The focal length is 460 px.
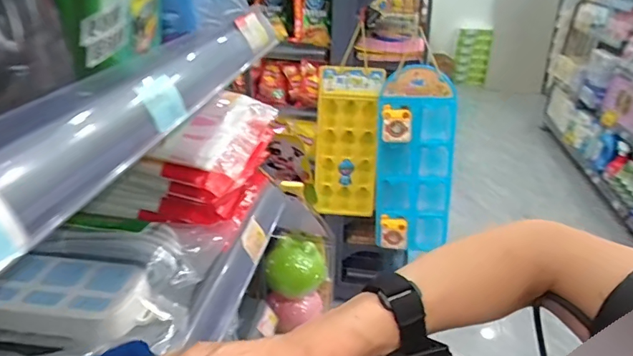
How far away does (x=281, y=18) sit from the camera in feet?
5.661

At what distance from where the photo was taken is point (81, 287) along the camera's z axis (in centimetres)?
40.8

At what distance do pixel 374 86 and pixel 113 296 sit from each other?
1367mm

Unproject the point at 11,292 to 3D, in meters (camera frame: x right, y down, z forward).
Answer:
(-0.268, 0.100, 0.404)

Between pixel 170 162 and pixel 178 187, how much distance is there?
3.1cm

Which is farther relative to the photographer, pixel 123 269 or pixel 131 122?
pixel 123 269

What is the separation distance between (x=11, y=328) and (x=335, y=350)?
11.59 inches

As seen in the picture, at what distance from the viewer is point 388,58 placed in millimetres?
1603

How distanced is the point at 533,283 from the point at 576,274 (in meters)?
0.027

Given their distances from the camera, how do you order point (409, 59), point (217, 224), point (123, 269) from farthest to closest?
1. point (409, 59)
2. point (217, 224)
3. point (123, 269)

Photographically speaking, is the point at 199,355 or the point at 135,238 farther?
the point at 135,238

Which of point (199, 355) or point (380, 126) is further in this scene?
point (380, 126)

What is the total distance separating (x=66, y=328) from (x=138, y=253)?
0.084 m

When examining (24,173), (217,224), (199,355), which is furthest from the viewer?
(217,224)

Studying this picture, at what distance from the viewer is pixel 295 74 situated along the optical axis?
1765mm

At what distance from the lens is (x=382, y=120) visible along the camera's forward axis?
166.0 cm

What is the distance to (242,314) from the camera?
2.320 feet

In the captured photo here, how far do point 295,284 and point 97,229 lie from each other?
415mm

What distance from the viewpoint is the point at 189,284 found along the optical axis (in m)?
0.413

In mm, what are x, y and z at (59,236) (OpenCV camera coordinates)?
(-250, 57, 448)

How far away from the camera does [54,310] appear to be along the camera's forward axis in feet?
1.267

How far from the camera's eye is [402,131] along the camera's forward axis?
1.643m

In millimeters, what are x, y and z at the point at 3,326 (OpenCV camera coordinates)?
(-267, 127, 393)
